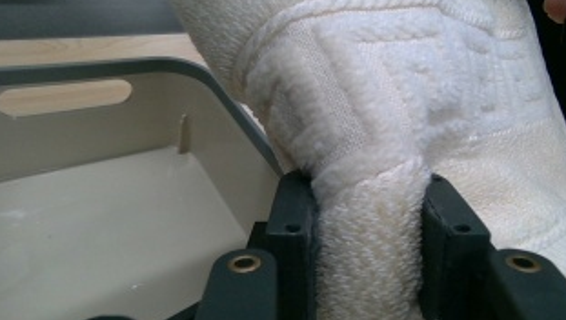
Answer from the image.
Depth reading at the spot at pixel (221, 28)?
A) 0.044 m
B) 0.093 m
B
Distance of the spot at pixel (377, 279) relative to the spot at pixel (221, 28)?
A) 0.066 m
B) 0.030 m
A
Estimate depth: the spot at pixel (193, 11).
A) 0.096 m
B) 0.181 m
A
